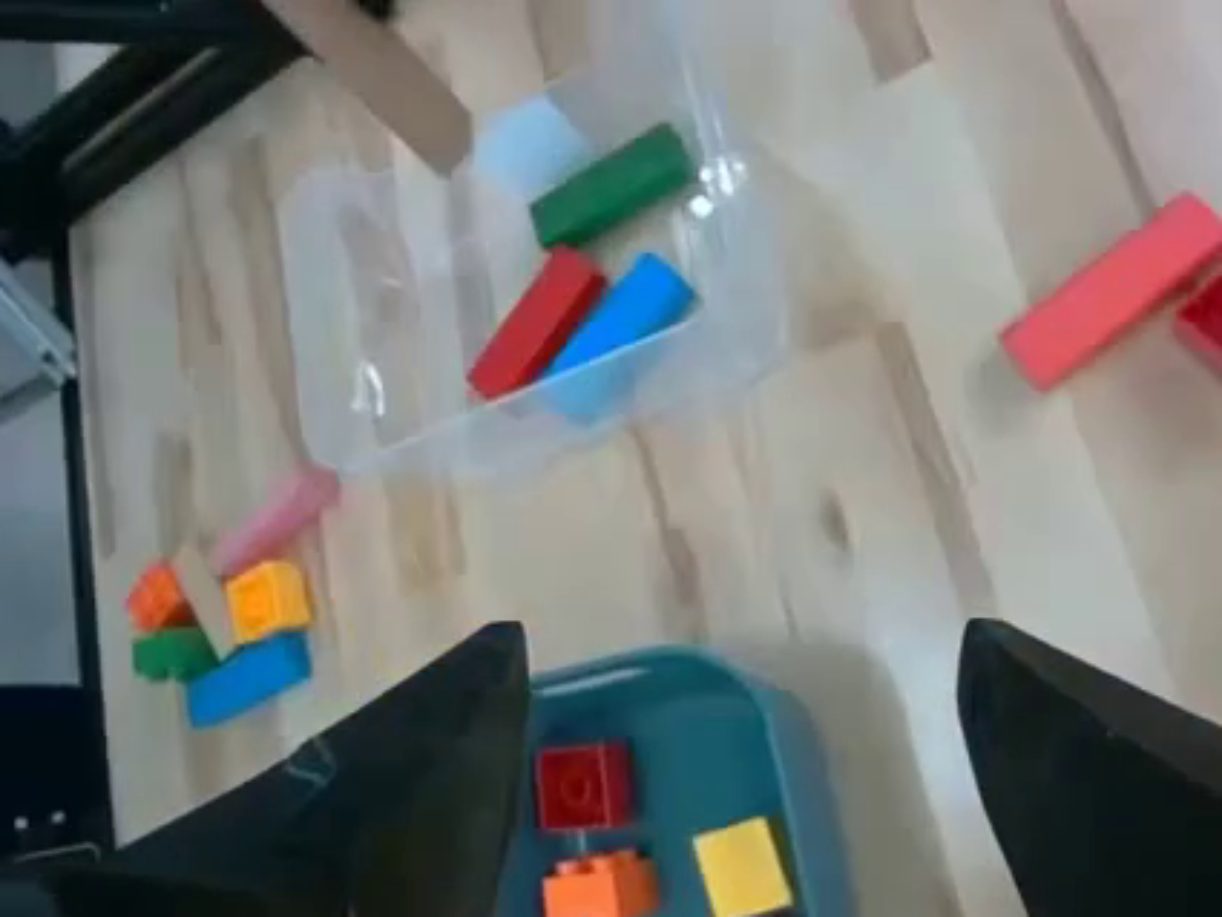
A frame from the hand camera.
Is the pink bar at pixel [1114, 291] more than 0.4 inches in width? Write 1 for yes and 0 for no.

1

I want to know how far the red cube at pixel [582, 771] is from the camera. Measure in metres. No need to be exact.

Roughly 0.37 metres from the viewpoint.

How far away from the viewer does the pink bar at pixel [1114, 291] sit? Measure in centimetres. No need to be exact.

I'd say 31 centimetres.

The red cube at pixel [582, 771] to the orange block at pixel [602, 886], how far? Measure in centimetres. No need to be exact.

Approximately 4 centimetres.

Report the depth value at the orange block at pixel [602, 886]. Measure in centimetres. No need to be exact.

That's 34 centimetres.

